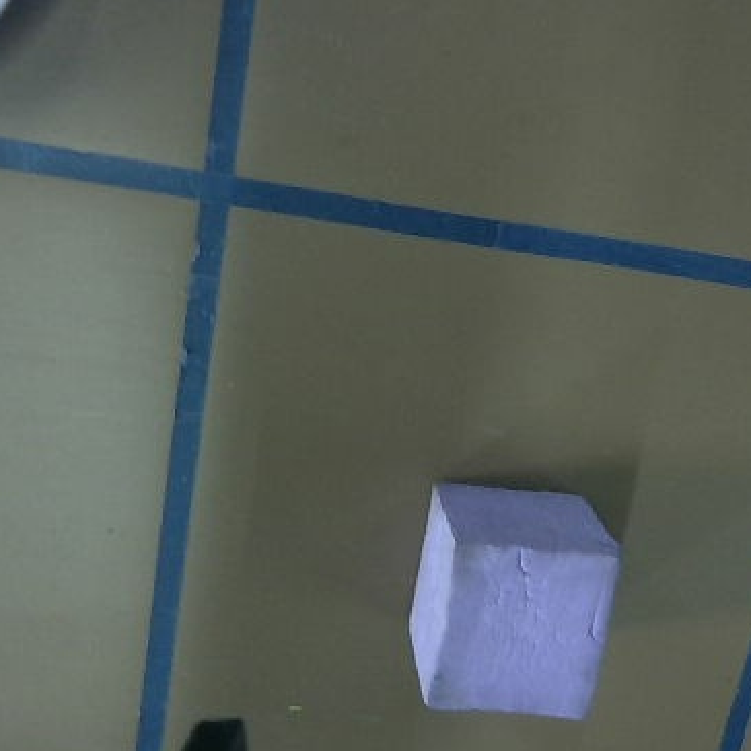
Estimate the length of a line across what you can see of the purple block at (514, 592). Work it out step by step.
True size ≈ 7.7 cm
Endpoints: (504, 710), (523, 493)
Size in pixels = √((523 − 504)² + (710 − 493)²) = 218 px
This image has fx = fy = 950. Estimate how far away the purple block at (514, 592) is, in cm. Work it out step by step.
Distance from the camera = focal length × true size ÷ size in pixels = 950 × 7.7 ÷ 218 = 33.6 cm
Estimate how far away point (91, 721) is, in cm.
36.9
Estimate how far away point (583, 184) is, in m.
0.34
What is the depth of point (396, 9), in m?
0.32
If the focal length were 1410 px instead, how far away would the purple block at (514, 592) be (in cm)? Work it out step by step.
Distance from the camera = focal length × true size ÷ size in pixels = 1410 × 7.7 ÷ 218 = 49.8 cm
